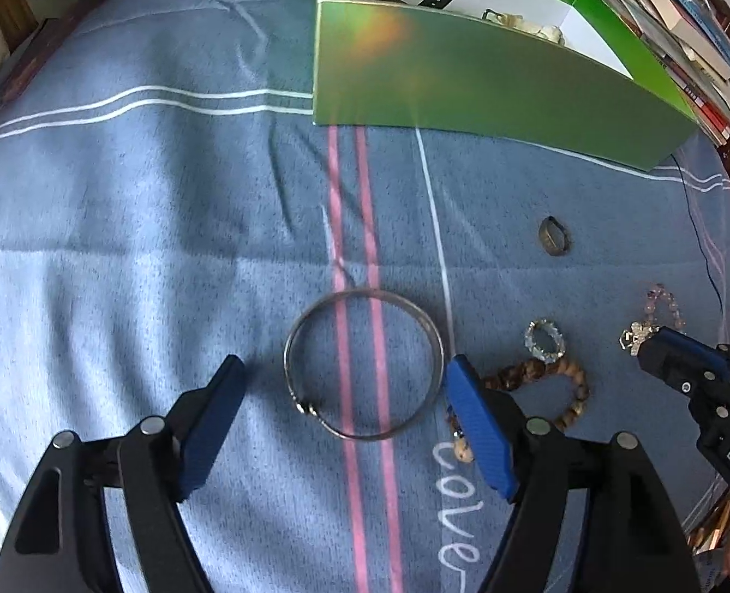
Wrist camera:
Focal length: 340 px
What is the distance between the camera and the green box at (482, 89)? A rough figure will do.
0.13 metres
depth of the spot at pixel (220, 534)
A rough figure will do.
0.10 metres
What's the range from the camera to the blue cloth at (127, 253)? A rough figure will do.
0.12 metres
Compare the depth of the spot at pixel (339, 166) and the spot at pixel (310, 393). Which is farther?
the spot at pixel (339, 166)
